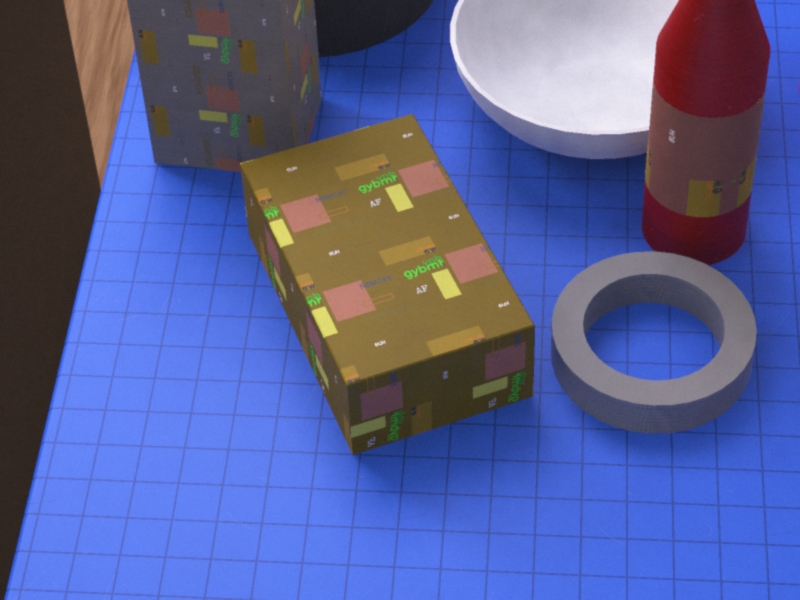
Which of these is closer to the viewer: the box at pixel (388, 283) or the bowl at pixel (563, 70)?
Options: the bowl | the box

the box

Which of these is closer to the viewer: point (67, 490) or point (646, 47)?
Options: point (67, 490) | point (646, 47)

point (67, 490)

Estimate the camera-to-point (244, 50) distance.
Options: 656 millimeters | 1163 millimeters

1163 millimeters

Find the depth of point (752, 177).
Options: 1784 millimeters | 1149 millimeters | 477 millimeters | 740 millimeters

1149 millimeters

